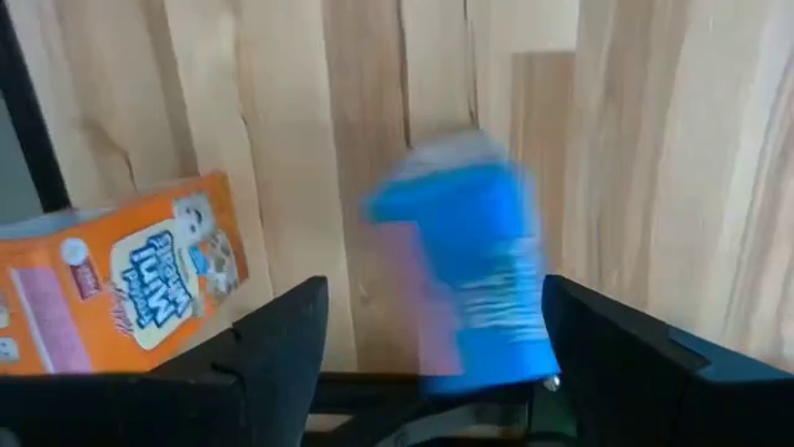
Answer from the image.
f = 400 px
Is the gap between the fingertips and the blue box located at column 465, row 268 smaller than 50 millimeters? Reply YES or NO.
YES

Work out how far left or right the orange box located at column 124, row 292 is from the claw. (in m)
left by 0.129 meters

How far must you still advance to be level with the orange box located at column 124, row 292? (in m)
0.051 meters

